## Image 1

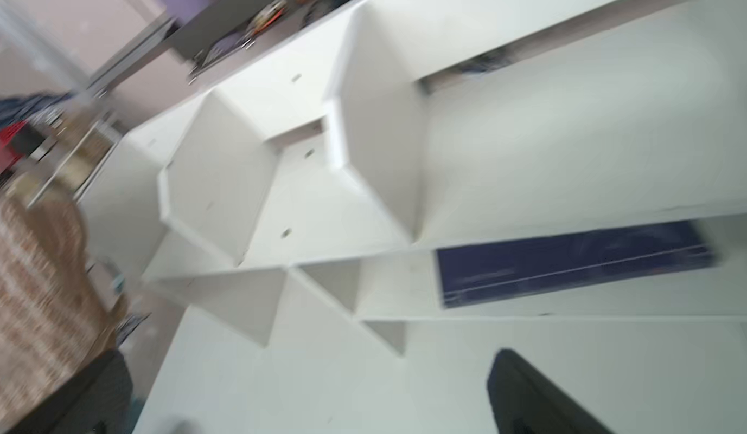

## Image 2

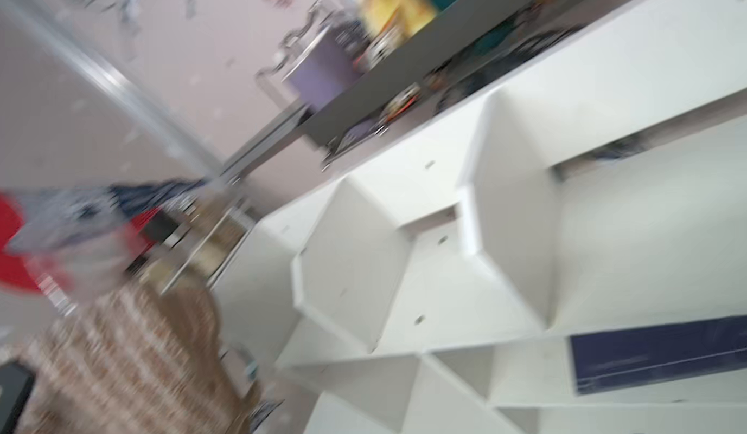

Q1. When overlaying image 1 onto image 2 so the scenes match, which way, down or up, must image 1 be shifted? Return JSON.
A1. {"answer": "down"}

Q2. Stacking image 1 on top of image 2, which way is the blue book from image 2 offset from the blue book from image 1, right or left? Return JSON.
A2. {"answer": "right"}

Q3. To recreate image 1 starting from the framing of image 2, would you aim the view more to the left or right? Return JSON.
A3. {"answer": "right"}

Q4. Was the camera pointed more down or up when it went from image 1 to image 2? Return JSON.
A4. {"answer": "up"}

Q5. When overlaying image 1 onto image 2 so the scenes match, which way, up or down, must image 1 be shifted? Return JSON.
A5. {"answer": "down"}

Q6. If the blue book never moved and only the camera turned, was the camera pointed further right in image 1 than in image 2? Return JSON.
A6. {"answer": "yes"}

